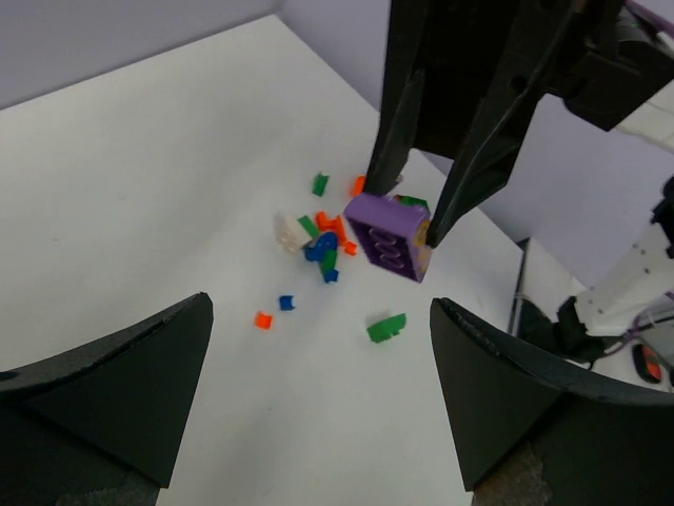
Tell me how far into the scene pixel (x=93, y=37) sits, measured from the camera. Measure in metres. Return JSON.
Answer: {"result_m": 0.47}
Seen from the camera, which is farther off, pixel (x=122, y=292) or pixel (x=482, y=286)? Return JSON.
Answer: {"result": "pixel (x=482, y=286)"}
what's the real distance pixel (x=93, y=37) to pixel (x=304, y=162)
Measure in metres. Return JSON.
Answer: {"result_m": 0.31}
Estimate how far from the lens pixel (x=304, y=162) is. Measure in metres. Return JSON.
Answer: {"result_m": 0.64}
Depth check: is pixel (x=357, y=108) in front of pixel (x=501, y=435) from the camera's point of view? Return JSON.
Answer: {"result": false}
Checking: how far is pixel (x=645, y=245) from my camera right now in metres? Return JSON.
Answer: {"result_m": 0.47}
